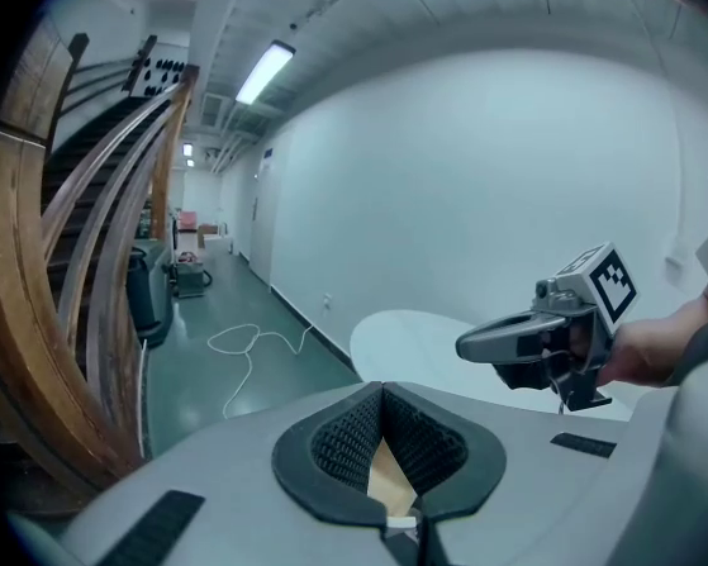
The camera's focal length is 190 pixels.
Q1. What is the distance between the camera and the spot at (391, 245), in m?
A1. 1.05 m

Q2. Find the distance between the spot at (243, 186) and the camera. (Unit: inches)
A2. 137 in

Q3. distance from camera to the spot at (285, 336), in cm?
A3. 164 cm

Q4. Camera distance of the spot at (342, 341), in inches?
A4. 57 in

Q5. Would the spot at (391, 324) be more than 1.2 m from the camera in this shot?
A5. no

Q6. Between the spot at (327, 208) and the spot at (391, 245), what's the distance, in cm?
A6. 70 cm

